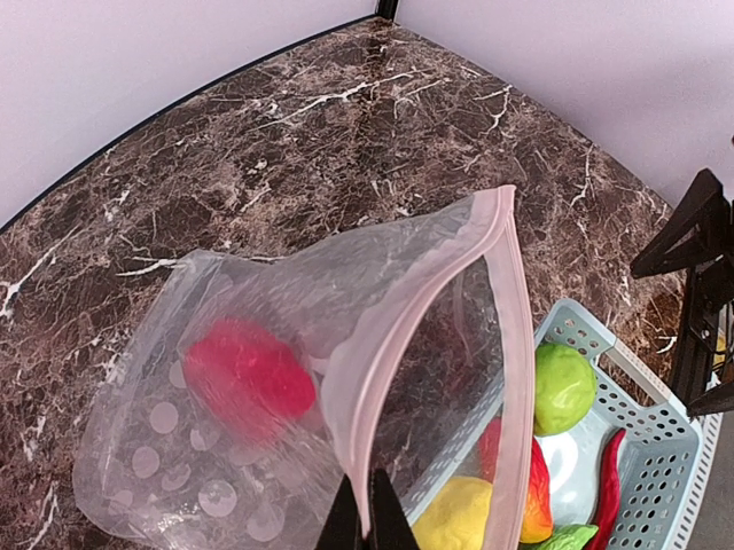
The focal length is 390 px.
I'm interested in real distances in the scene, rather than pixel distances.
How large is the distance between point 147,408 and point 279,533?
14.2 centimetres

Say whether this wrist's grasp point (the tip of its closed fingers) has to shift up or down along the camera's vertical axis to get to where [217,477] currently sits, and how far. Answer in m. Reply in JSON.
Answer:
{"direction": "down", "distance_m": 0.093}

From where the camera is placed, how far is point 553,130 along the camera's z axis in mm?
550

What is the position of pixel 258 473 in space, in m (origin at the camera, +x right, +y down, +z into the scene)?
(-0.071, 0.141, 0.252)

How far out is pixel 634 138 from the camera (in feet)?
1.77

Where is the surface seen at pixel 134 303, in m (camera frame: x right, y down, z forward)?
(-0.202, 0.024, 0.318)

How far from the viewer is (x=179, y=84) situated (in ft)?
1.50

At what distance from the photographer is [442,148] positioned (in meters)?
0.47

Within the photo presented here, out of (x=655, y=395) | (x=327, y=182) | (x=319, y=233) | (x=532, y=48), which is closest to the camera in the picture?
(x=655, y=395)

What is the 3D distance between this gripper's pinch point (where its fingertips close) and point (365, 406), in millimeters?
26

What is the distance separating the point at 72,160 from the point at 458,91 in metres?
0.56

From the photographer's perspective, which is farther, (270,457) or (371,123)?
(371,123)

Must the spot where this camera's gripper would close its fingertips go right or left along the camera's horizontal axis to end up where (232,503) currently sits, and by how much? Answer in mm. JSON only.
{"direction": "left", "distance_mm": 93}

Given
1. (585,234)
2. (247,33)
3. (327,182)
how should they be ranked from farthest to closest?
(247,33), (585,234), (327,182)

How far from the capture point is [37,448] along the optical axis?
0.24m

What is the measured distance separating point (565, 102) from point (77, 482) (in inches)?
33.69

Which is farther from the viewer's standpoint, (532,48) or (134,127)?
(532,48)

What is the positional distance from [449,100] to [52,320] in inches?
22.65

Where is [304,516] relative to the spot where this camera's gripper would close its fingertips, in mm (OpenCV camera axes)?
(-39, 113, 145)

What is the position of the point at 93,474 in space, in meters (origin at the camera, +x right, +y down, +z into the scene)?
(-0.212, 0.160, 0.239)

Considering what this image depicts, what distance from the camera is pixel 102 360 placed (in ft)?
0.94

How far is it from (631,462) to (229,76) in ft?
2.30

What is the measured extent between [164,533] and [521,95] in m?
0.75

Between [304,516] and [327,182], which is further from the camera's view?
[327,182]

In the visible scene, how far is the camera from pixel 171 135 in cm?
42.2

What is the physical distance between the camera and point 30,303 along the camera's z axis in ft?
0.97

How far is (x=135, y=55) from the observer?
374mm
